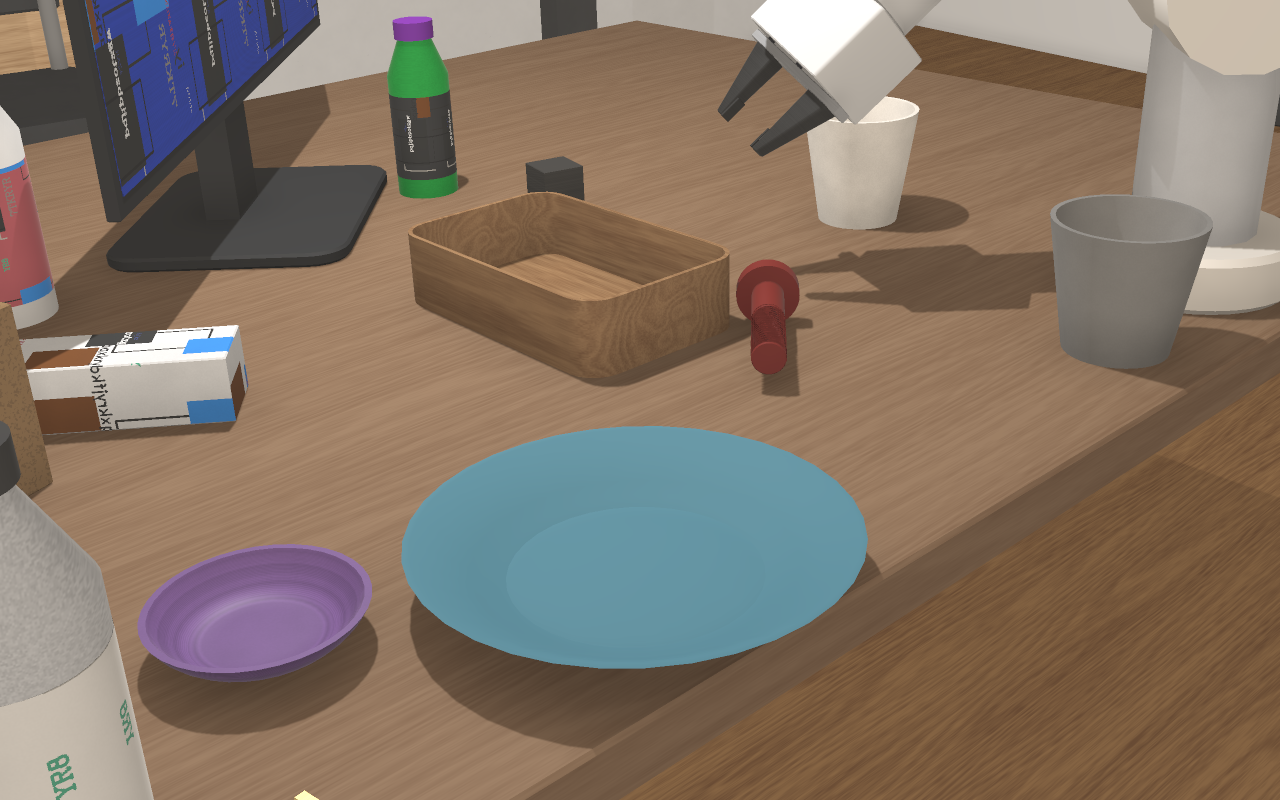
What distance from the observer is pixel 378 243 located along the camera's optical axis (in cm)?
101.5

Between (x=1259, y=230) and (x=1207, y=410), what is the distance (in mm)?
163

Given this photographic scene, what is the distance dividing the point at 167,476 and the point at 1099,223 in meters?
0.531

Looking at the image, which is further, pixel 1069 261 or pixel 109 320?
pixel 109 320

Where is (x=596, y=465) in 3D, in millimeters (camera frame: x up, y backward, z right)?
(-31, -668, -21)

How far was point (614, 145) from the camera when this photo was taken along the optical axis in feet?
4.042

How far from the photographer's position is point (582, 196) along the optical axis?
1.073m

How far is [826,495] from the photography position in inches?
24.48

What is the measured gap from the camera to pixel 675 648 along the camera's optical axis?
0.548 m

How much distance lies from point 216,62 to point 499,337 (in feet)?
0.999

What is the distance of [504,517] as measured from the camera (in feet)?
2.088

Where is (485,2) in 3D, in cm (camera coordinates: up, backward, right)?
(114.9, -409.0, -44.6)

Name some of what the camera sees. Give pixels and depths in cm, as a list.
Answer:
- bolt (767,308): 80.4 cm
- block (556,177): 105.6 cm

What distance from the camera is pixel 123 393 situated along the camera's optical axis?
0.744 m

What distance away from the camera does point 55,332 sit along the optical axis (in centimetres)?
88.0

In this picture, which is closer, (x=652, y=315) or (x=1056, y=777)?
(x=652, y=315)

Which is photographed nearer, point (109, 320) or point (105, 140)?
point (105, 140)

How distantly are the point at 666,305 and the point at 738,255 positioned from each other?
0.576 ft
